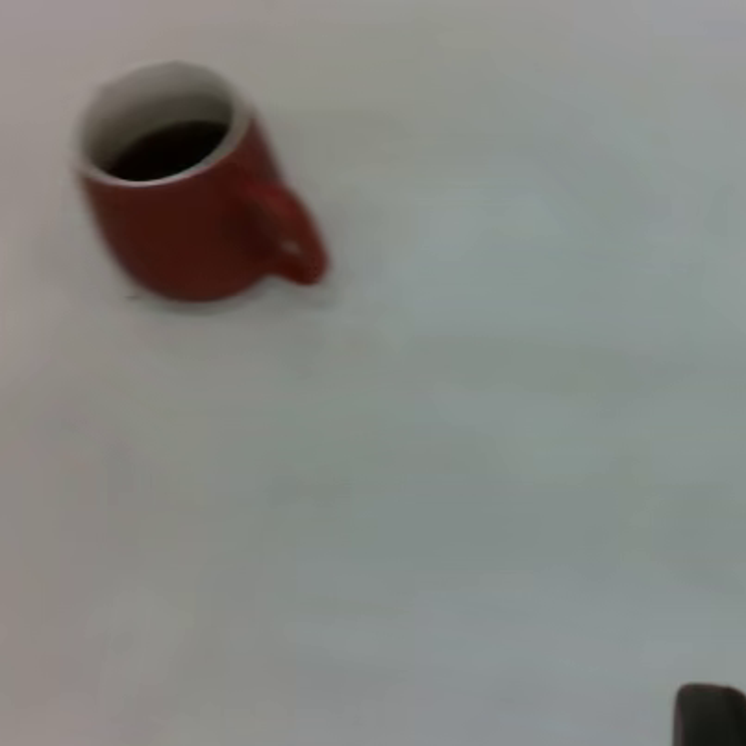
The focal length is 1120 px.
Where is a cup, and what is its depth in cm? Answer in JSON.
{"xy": [184, 232], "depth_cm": 53.9}
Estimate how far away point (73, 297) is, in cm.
59.2
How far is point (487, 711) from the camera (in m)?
0.48
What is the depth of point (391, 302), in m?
0.59
